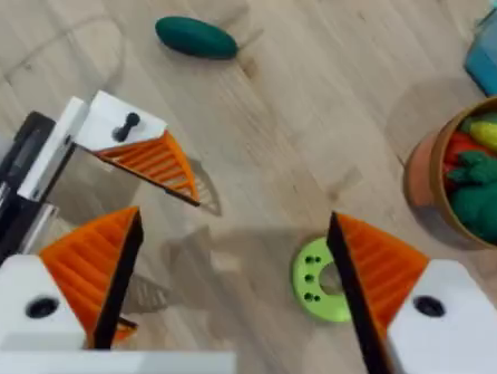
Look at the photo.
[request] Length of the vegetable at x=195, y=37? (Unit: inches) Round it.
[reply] Around 4in long.
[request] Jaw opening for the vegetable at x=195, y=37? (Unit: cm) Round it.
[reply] 4cm wide.
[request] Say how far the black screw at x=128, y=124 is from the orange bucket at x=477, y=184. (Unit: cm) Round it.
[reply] Looks like 31cm.
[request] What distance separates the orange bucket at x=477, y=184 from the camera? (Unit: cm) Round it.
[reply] It's 37cm away.
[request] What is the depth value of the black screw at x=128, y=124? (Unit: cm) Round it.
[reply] I'd estimate 27cm.
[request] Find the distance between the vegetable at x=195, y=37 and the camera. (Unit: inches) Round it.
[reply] Maybe 17in.
